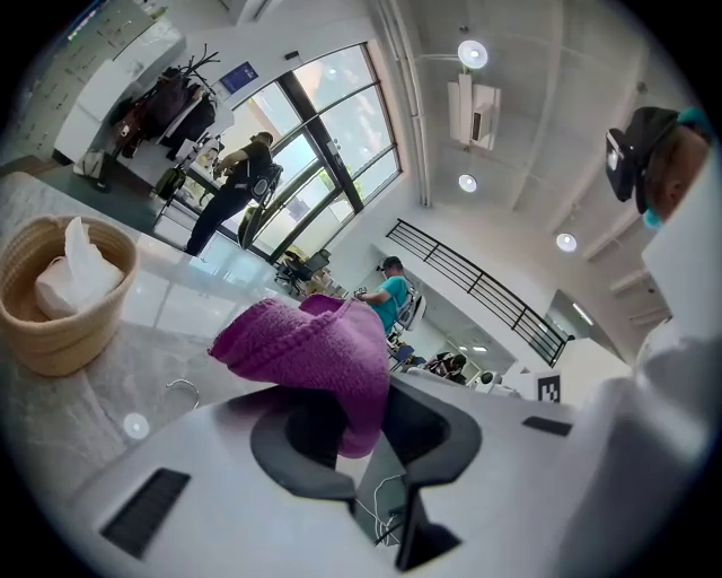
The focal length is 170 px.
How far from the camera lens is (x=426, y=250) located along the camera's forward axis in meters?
5.003

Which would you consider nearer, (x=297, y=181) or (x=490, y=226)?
(x=297, y=181)

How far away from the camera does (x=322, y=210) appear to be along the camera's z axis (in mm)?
3798

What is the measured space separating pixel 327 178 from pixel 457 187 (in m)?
4.468

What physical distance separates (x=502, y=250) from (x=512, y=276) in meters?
0.855

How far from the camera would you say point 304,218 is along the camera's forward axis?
3677 millimetres

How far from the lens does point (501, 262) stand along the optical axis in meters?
4.152

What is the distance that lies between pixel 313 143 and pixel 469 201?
17.166 feet

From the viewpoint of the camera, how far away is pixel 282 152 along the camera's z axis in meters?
2.462

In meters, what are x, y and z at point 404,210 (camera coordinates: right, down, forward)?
(1.540, -2.716, 5.498)

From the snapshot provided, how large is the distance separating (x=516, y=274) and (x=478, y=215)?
228.9 centimetres

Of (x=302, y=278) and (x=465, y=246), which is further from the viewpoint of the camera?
(x=465, y=246)

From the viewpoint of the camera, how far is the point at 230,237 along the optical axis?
8.985 ft

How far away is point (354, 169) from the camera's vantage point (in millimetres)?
3733

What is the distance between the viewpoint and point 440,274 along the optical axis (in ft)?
14.999

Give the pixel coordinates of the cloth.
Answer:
(315,350)

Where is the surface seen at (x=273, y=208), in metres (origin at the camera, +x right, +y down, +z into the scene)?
(-1.728, -1.617, 3.020)
